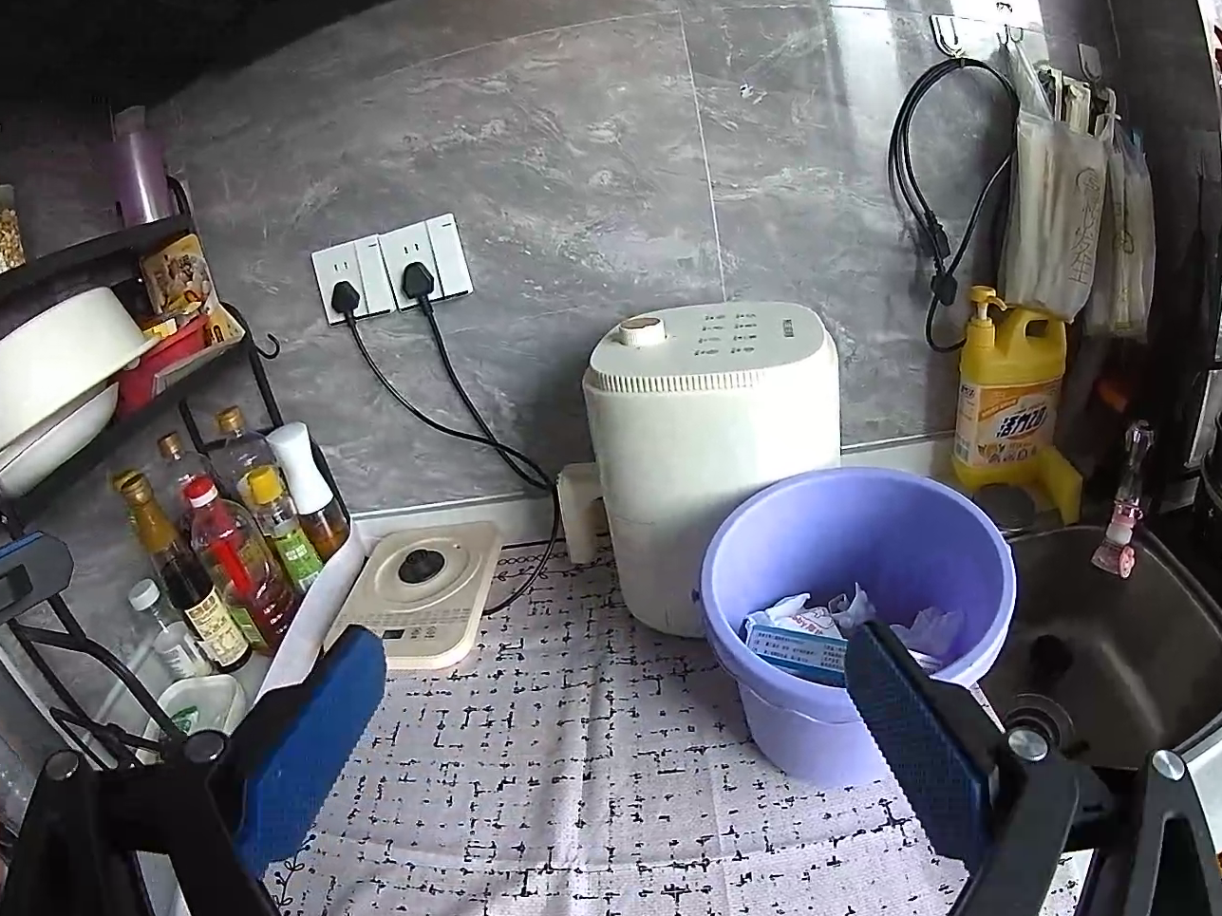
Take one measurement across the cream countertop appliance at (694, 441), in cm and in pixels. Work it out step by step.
Actual size ≈ 15.9 cm
Endpoints: (590, 359), (756, 490)
Apparent size = sqrt((756 - 590)^2 + (490 - 359)^2) = 211 px
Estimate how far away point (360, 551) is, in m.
0.703
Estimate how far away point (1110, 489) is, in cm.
52.0
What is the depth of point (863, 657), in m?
0.100
